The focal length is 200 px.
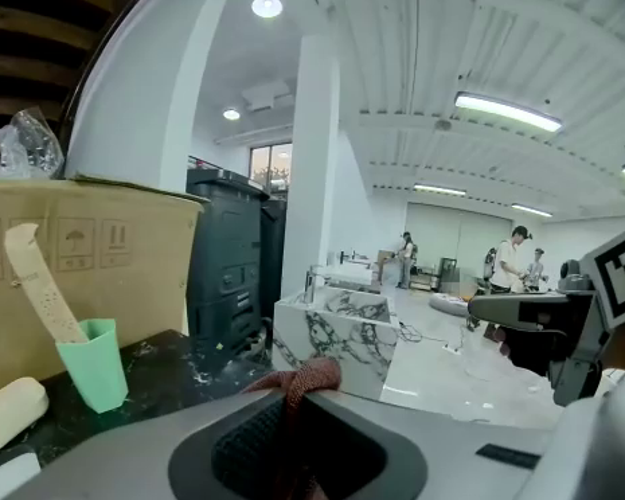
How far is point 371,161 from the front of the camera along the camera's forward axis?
14.908ft

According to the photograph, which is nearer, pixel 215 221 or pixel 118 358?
pixel 118 358

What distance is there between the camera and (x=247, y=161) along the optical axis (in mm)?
7491

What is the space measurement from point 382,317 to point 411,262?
17.698 feet

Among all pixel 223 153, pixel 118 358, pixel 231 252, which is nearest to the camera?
pixel 118 358

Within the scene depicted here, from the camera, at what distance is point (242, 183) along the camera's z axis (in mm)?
910

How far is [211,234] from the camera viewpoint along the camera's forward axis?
82.3 cm

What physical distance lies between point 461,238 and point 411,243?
65.52 inches

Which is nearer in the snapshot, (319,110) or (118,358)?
(118,358)

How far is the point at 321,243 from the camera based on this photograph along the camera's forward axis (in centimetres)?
126.1

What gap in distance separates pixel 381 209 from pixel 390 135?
10.649ft

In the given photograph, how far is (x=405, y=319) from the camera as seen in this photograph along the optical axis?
3020 mm

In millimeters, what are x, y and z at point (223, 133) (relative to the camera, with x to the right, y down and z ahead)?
(-2809, -3948, 6082)

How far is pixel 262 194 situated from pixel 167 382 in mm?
1042

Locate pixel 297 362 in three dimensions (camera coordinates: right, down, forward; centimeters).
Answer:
(-5.2, 43.2, 70.7)

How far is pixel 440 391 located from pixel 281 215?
1891mm

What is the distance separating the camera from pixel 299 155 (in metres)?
1.28

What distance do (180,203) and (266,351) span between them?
3.521ft

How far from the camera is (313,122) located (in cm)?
124.2

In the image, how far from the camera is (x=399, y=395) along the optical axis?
1.24m

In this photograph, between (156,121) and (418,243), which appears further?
(418,243)

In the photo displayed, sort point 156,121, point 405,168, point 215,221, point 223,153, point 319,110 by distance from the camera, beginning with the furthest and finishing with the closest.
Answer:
point 223,153 > point 405,168 > point 319,110 > point 215,221 > point 156,121

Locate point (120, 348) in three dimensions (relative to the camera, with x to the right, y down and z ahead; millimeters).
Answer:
(-318, 153, 226)
